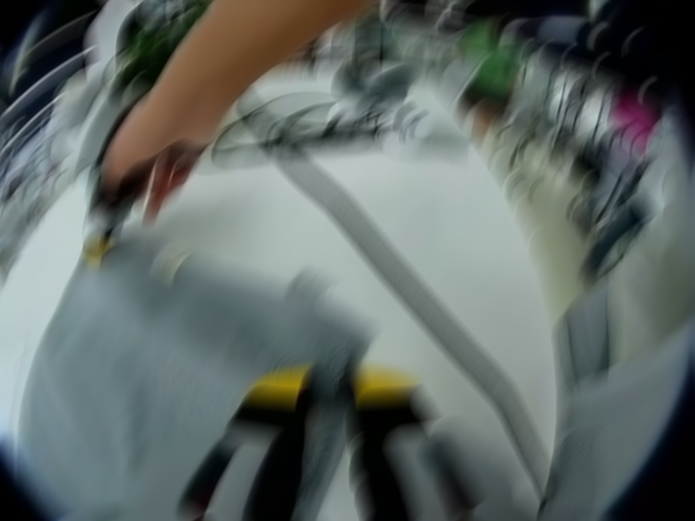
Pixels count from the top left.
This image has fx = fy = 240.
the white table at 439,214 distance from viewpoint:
8.4 in.
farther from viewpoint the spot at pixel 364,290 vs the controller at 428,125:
The controller at 428,125.
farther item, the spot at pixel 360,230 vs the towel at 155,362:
The spot at pixel 360,230.
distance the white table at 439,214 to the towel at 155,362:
10.5 in.
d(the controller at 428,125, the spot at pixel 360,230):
8.1 in.
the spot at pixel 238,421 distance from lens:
2.5 in.
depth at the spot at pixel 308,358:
4.9 in.
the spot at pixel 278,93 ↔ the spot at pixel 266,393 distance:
29.8 in.
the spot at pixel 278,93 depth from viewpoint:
22.5 in.
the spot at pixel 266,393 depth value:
3.3 in.
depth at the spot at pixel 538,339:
5.2 in.
